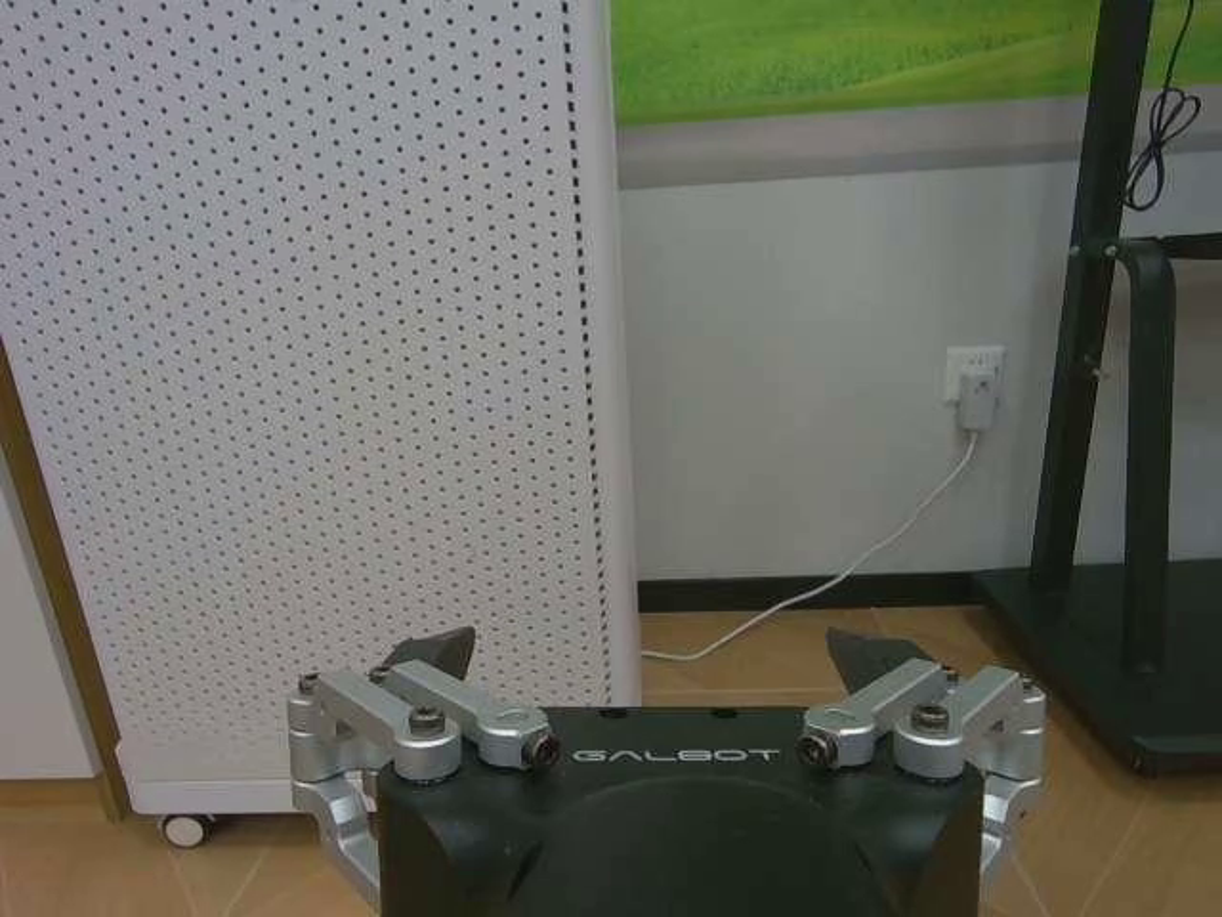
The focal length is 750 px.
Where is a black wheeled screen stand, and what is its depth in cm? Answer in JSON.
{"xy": [1127, 635], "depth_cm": 90.6}
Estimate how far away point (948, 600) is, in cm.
125.1
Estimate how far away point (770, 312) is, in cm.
113.3
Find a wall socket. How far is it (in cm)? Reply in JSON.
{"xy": [961, 358], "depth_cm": 113.4}
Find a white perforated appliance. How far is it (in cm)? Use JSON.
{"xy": [312, 325], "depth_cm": 64.6}
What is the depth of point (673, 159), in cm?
107.4
